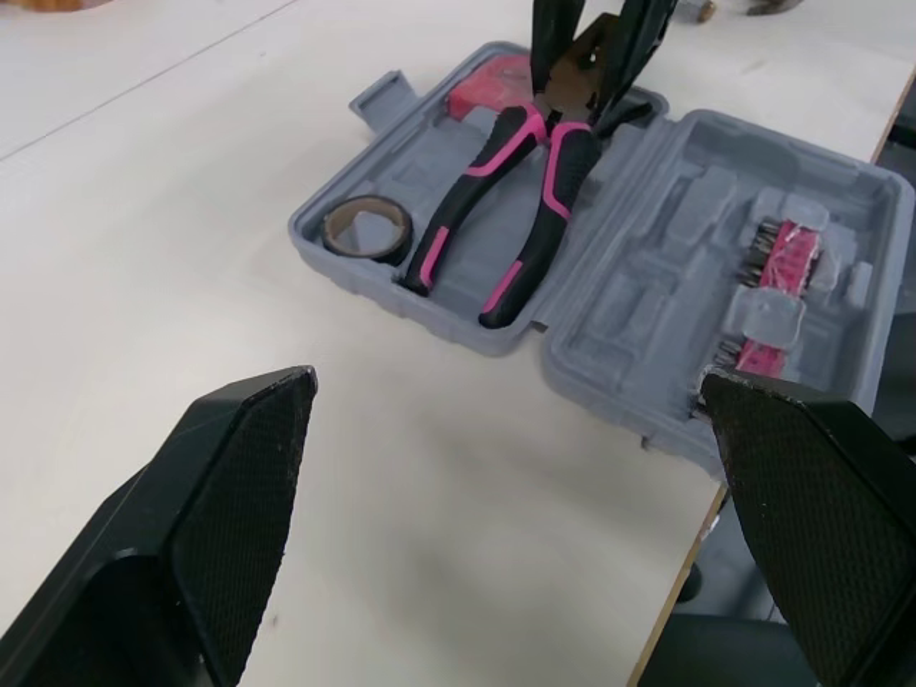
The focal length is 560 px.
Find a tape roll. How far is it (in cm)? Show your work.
Location: (341, 218)
Endpoints: (323, 219), (412, 235)
Size in pixels = sqrt((412 - 323)**2 + (235 - 219)**2) = 90 px
Actual size ~ 4.4 cm
Depth = focal length * actual size / size in pixels = 560 * 4.4 / 90 = 27.4 cm
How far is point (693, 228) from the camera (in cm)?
26.5
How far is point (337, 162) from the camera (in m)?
0.313
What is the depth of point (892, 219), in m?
0.272
